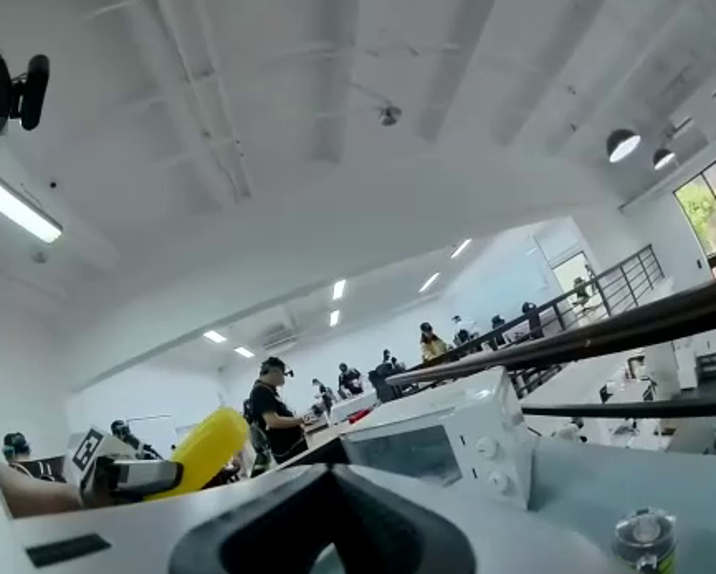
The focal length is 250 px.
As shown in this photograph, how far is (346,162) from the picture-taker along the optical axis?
9.781 ft

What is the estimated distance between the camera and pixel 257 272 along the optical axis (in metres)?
2.293

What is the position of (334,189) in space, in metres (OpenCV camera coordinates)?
(-0.245, -1.097, 2.783)

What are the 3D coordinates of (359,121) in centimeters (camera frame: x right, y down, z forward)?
(4.3, -181.8, 260.0)

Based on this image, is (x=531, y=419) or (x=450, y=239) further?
(x=450, y=239)

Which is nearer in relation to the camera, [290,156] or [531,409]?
[531,409]

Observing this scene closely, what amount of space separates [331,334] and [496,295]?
3.725 m

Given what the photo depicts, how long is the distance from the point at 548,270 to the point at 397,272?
309.0cm

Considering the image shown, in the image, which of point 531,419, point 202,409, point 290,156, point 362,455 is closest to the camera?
point 362,455

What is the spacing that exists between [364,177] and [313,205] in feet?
2.413

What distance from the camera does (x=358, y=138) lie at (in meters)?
2.793

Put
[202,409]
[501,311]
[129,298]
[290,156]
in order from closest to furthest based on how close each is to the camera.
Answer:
[129,298]
[290,156]
[202,409]
[501,311]

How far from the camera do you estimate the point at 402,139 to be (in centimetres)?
310.8

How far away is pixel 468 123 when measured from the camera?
3147 millimetres

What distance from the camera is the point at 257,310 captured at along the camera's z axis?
7.435 feet

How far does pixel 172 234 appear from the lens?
2.322 meters

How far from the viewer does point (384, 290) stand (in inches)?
207.59

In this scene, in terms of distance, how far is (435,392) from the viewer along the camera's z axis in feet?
2.141

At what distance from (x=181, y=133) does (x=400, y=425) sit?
8.065ft

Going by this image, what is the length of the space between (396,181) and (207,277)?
234.5 centimetres

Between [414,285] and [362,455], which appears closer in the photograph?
[362,455]

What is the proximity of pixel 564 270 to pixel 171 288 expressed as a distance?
6.354 metres

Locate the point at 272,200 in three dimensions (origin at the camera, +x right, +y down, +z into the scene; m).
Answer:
(-0.905, -0.952, 2.612)
